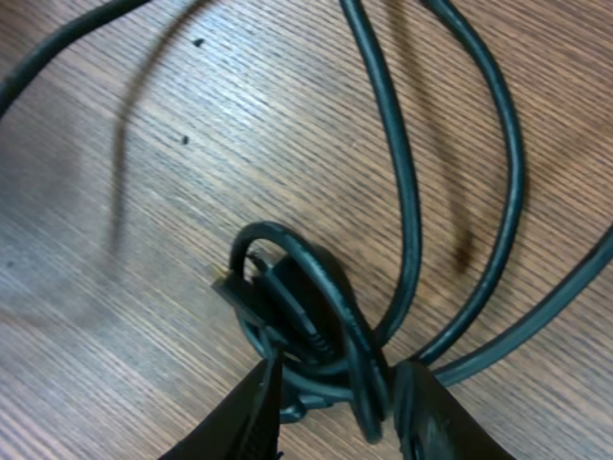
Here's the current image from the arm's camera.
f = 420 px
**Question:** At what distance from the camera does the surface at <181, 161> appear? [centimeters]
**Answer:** 16.4

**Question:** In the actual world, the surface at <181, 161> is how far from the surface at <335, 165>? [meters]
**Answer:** 0.060

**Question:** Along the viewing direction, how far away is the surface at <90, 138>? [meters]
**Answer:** 0.174

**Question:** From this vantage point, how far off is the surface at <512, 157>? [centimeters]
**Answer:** 13.1

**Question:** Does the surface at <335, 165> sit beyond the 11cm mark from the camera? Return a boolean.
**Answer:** true

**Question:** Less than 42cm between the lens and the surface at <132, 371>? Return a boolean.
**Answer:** true

